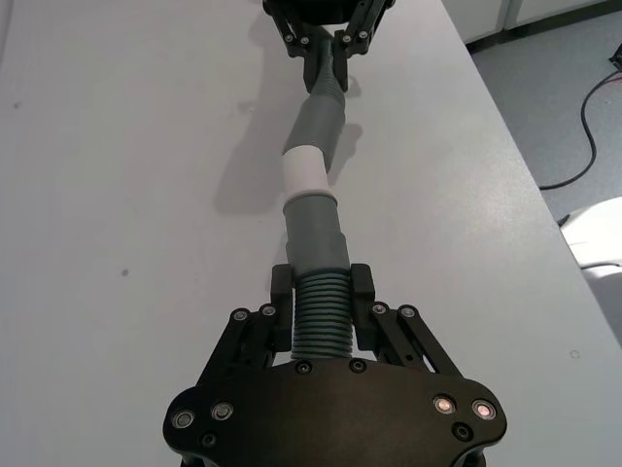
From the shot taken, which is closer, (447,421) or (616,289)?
(447,421)

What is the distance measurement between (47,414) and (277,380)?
0.229 m

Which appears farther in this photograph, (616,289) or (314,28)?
(616,289)

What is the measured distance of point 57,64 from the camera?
39.4 cm

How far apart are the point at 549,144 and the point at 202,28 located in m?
1.029

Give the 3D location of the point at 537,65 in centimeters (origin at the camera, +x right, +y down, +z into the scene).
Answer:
(69.9, -51.9, 116.2)

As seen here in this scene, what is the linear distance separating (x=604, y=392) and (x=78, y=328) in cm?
33.0

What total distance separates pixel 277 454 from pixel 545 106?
51.21 inches

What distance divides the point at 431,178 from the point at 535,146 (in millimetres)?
980

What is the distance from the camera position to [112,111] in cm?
35.3

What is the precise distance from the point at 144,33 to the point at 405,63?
0.264m

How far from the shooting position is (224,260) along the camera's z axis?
0.907 feet

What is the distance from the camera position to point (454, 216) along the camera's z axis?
255 millimetres

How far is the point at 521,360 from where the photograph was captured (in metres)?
0.208

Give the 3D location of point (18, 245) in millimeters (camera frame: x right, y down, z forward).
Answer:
(-244, 9, 317)

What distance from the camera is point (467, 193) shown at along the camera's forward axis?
0.856ft

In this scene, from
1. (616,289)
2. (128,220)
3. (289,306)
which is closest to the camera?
(289,306)

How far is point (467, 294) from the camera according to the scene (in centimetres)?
23.0

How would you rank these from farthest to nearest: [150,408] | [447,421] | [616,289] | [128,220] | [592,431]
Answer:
[616,289] > [128,220] > [150,408] > [592,431] > [447,421]

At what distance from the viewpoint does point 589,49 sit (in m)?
1.158

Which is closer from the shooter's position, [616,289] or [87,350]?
[87,350]

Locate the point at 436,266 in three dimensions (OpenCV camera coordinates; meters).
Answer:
(0.080, 0.020, 0.242)

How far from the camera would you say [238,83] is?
0.335 m
